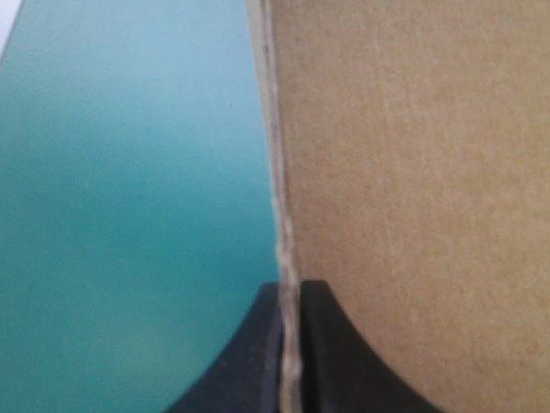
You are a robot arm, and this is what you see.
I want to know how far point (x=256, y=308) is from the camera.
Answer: 102 mm.
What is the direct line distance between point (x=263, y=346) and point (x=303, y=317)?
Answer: 14 mm.
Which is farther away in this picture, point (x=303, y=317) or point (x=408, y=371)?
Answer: Point (x=408, y=371).
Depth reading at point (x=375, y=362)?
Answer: 82 mm.
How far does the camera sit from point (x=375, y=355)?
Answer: 85 mm.
